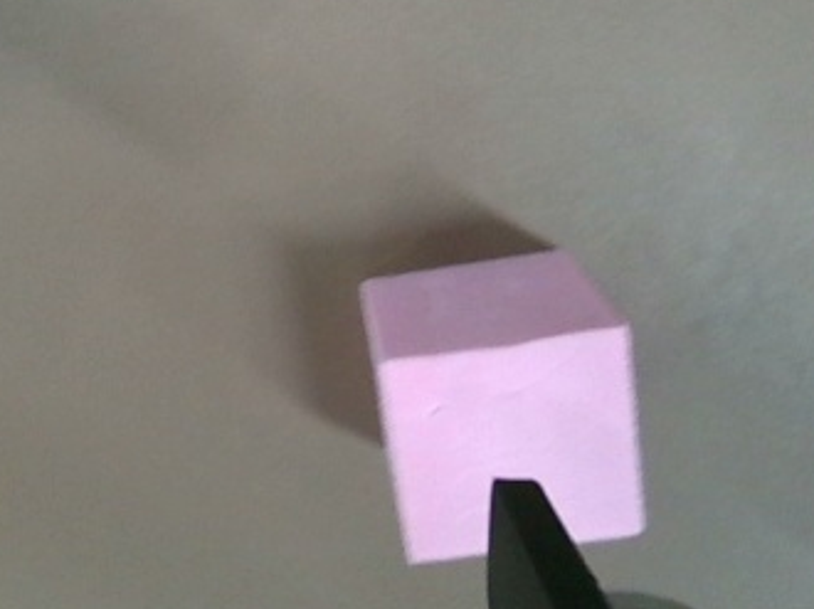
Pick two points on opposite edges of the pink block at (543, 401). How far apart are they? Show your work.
Actual span ≈ 6.5 cm
Opposite edges: (382, 426), (635, 387)
Apparent span = √((635 - 382)² + (426 - 387)²) = 256 px
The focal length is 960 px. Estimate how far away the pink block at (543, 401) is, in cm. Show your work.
Depth = focal length × actual span / apparent span = 960 × 6.5 / 256 = 24.4 cm
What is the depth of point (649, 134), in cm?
28.6
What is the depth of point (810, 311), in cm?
29.7
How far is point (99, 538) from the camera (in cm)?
32.1
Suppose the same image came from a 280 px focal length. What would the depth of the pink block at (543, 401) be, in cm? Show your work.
Depth = focal length × actual span / apparent span = 280 × 6.5 / 256 = 7.1 cm
